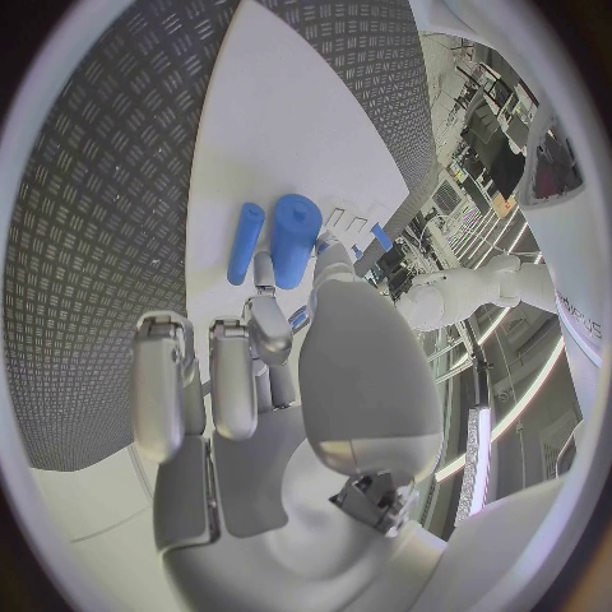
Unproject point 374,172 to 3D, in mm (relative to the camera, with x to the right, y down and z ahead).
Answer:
(81, -117, 158)

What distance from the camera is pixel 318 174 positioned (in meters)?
0.115

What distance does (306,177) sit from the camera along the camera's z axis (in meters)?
0.112

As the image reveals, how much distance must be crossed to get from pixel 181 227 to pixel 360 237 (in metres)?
0.256

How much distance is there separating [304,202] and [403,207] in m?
0.357

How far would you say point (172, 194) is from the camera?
64mm

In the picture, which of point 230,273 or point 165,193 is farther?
point 230,273

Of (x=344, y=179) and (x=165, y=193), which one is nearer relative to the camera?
(x=165, y=193)

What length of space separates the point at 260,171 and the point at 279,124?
24 millimetres

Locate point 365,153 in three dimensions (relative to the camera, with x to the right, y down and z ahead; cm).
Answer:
(5.9, -11.1, 12.7)

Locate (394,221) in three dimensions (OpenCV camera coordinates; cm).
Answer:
(23.9, -17.2, 38.0)

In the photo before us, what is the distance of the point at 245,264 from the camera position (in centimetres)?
11.2

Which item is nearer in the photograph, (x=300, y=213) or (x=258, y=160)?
(x=258, y=160)

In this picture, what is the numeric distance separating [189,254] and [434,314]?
458 millimetres

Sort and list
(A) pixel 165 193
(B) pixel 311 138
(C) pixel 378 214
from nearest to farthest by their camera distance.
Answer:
(A) pixel 165 193 → (B) pixel 311 138 → (C) pixel 378 214

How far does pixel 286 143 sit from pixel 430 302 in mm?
413

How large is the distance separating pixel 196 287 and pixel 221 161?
79mm

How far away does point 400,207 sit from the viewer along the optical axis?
0.328m

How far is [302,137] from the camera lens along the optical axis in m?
0.084

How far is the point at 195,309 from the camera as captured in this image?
0.134 meters

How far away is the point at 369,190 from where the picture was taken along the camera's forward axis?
0.181 meters

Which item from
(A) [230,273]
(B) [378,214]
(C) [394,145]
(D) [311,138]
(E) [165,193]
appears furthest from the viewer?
(B) [378,214]

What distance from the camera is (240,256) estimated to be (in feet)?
0.347
